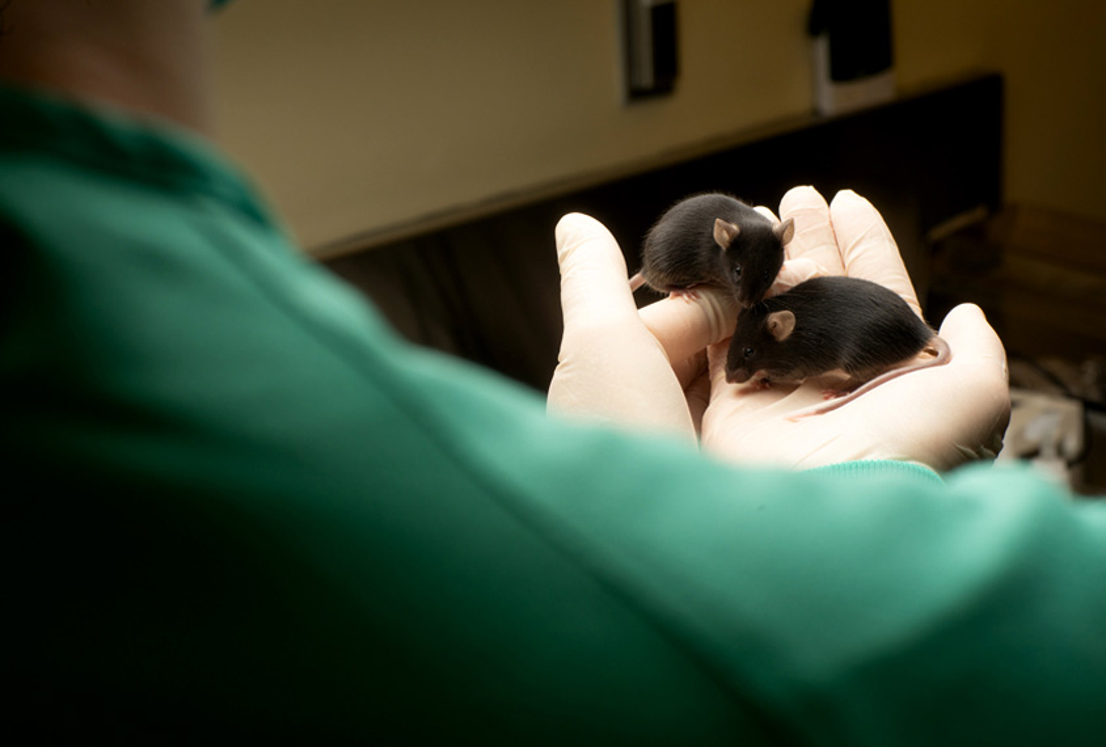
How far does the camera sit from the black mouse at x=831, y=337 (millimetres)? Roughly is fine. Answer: around 512 mm
